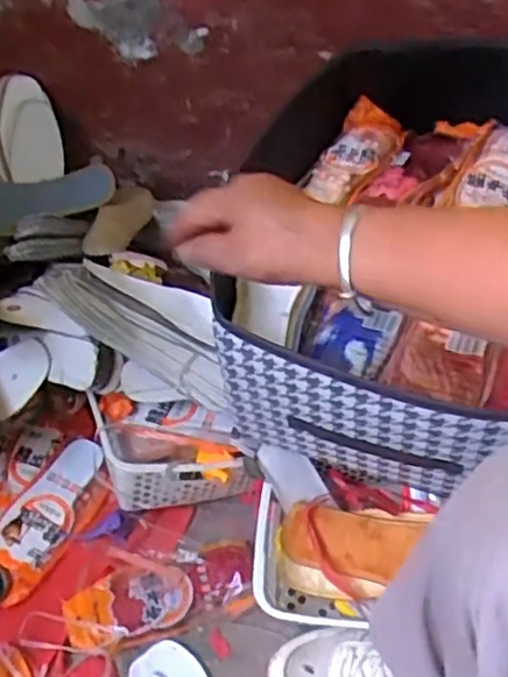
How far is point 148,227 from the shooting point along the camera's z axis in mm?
1060

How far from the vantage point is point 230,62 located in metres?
1.047

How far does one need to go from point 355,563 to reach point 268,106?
685 millimetres

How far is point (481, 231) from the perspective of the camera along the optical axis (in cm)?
37.6

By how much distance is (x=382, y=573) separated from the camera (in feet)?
2.294

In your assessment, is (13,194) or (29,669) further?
(13,194)

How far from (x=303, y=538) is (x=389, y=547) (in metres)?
0.087

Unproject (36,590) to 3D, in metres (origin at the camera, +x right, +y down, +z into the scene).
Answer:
(-0.228, 0.265, 0.753)

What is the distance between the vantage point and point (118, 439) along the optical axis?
0.779 metres

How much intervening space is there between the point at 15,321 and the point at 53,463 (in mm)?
181

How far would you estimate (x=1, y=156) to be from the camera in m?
1.039

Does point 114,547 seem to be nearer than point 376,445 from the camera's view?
No

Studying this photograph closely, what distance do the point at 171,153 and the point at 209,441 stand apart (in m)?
0.549

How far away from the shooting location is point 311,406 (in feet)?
1.974

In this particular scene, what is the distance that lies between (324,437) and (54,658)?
352mm

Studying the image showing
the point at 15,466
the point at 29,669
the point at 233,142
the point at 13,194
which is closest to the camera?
the point at 29,669

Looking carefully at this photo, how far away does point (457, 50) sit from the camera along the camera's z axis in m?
0.783

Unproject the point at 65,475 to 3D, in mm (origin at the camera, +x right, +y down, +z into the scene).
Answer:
(-220, 162, 849)

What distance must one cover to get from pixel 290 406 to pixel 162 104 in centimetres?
65.0

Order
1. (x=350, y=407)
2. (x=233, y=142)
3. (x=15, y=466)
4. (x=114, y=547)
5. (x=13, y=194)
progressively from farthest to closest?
(x=233, y=142) → (x=13, y=194) → (x=15, y=466) → (x=114, y=547) → (x=350, y=407)

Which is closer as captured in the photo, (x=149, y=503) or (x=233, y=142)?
(x=149, y=503)

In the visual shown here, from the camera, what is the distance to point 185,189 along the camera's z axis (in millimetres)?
1197

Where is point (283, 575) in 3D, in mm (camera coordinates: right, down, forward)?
(30, 241, 721)
